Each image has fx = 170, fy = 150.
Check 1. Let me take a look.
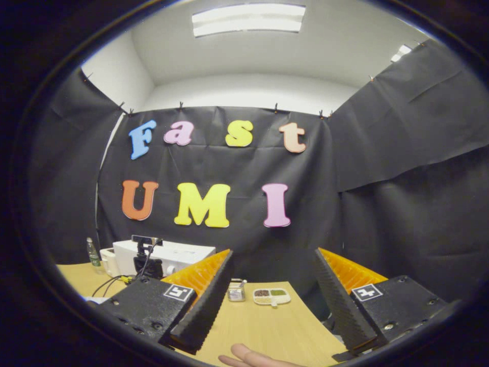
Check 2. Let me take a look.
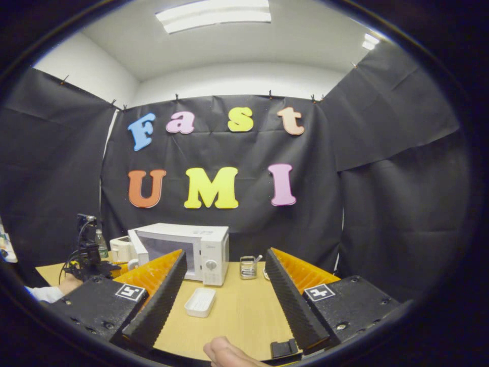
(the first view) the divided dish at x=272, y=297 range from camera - 0.554 meters
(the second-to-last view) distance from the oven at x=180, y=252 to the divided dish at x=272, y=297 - 0.460 meters
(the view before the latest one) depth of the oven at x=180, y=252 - 0.603 meters
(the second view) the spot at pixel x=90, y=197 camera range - 0.798 meters
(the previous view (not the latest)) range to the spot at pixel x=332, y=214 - 0.924 meters
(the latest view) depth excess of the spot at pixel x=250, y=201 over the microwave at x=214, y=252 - 0.500 meters
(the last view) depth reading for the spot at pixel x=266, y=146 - 1.147 meters
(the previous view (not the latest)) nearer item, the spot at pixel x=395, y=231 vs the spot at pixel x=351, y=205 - The spot at pixel x=395, y=231
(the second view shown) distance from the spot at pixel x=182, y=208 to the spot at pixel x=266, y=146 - 0.771 meters
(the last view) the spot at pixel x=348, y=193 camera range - 0.939 meters
